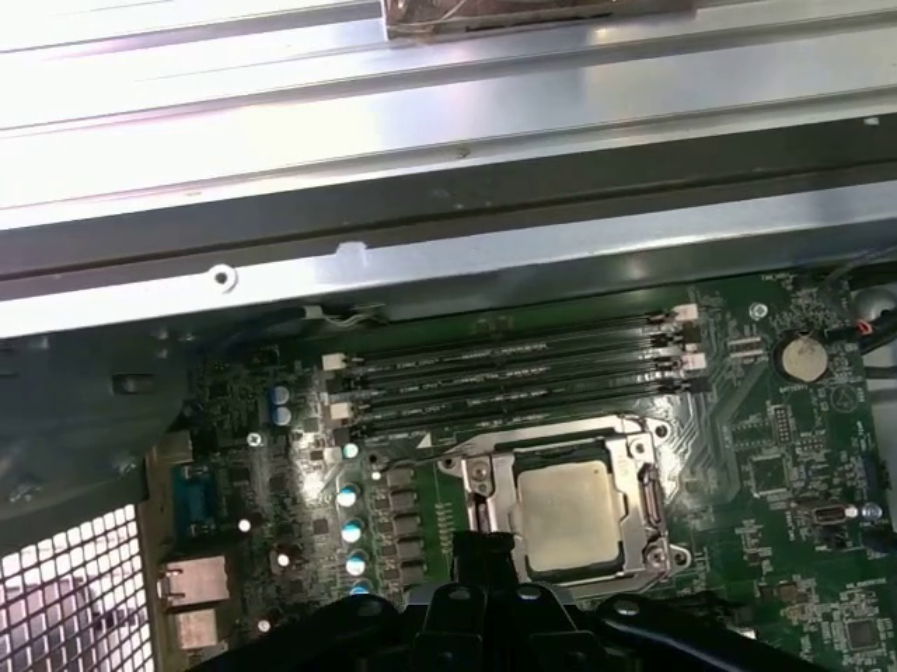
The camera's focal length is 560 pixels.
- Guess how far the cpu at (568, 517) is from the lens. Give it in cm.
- Approximately 23.3 centimeters
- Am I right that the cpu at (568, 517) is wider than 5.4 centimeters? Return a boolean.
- False
